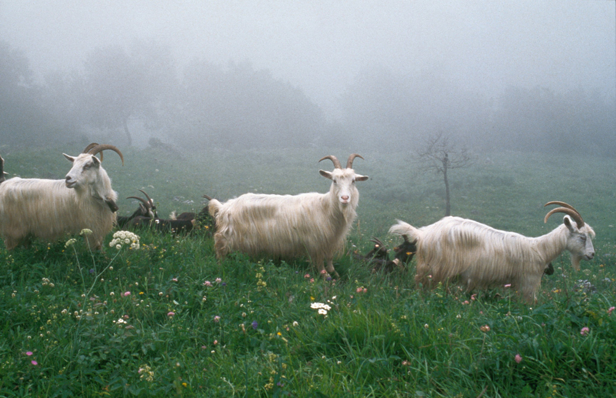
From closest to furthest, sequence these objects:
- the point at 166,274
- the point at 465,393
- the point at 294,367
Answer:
the point at 465,393
the point at 294,367
the point at 166,274

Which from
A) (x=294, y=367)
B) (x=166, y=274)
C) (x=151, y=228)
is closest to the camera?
(x=294, y=367)

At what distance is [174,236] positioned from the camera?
6336 mm

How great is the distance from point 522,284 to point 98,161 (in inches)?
219

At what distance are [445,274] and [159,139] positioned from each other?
7.75m

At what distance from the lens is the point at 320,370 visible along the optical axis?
250 cm

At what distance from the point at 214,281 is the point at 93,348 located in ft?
4.41

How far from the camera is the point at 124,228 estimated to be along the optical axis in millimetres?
6891

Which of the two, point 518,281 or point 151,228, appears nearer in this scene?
point 518,281

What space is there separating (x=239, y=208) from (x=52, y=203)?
2434 millimetres

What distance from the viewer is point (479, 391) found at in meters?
2.15

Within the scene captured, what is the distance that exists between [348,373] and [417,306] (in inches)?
40.6

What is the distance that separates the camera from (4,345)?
2852 mm

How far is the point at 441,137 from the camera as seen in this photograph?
1023 cm

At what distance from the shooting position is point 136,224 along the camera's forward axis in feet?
22.0

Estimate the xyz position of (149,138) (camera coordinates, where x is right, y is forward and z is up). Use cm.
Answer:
(-390, 973, 149)

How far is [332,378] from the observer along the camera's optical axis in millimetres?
2352

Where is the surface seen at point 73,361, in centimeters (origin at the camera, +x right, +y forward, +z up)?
(-157, 265, -109)

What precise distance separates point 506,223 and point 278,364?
6.73m

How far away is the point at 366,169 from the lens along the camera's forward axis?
31.8ft

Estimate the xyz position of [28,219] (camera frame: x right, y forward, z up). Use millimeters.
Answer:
(-3711, 5227, -278)

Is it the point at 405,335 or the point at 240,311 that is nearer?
the point at 405,335
